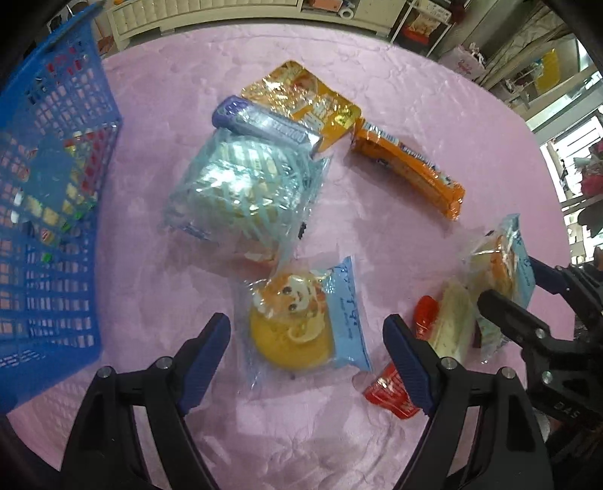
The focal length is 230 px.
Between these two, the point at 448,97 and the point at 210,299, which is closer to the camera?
the point at 210,299

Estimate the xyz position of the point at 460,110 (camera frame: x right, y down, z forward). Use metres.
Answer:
(0.214, -0.197, 0.219)

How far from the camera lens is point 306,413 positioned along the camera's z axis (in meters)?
0.123

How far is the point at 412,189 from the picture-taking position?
0.553 ft

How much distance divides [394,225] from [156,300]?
6.68 inches

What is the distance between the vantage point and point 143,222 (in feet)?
0.417

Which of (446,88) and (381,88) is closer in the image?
(381,88)

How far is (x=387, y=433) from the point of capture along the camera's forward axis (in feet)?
0.418

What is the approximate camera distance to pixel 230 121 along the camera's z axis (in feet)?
0.445

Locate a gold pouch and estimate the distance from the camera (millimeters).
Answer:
[302, 98], 162 millimeters

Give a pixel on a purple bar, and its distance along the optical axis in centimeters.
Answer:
(264, 123), 13.8 centimeters

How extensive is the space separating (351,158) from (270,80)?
104 mm

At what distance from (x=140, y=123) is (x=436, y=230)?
269 millimetres

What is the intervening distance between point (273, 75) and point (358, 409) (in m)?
0.276

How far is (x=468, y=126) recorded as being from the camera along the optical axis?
8.41 inches

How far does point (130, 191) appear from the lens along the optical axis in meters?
0.129

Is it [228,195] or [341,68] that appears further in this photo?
[341,68]

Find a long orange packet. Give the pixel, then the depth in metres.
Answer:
(407, 166), 0.152 metres

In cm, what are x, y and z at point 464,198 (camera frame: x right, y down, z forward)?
(15.4, -5.3, 18.1)

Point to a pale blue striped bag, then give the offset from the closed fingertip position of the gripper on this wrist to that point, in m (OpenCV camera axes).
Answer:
(245, 189), offset (-0.029, -0.066, -0.023)

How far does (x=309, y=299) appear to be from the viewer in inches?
4.60

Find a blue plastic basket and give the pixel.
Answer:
(53, 211)
